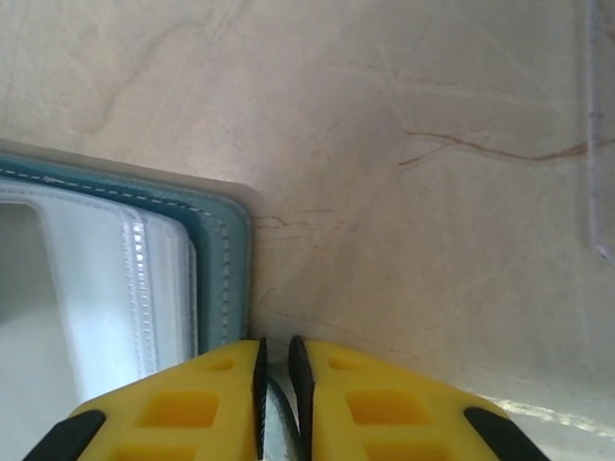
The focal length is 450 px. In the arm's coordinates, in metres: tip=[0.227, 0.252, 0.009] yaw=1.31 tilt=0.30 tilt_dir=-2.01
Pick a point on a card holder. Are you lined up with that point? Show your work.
Card holder: pixel (218, 250)
Where the gripper would land: (281, 362)
Error right in the image: about -0.010 m
Error up in the image: about 0.027 m
Image right, in the arm's axes = (cos(yaw), sin(yaw)) = (cos(1.31), sin(1.31)) = (0.258, 0.966)
Image up, in the arm's axes = (-sin(yaw), cos(yaw)) = (-0.966, 0.258)
Move = error right * image right + error up * image up = -0.010 * (0.258, 0.966) + 0.027 * (-0.966, 0.258) = (-0.029, -0.003) m
Target = tip + move = (0.227, 0.252) + (-0.029, -0.003) = (0.198, 0.249) m
Length of the move = sqrt((-0.029)^2 + (-0.003)^2) = 0.029 m
Lined up (within 0.02 m)? 0.029 >= 0.02, so no
